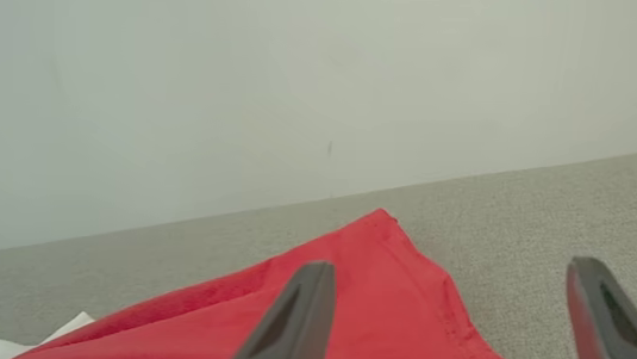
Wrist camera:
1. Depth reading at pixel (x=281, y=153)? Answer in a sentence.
The photo places pixel (x=281, y=153) at a depth of 694mm.
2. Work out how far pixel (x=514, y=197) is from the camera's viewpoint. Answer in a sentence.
From where the picture was taken, pixel (x=514, y=197) is about 415mm away.
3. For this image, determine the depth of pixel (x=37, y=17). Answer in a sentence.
The photo places pixel (x=37, y=17) at a depth of 700mm.
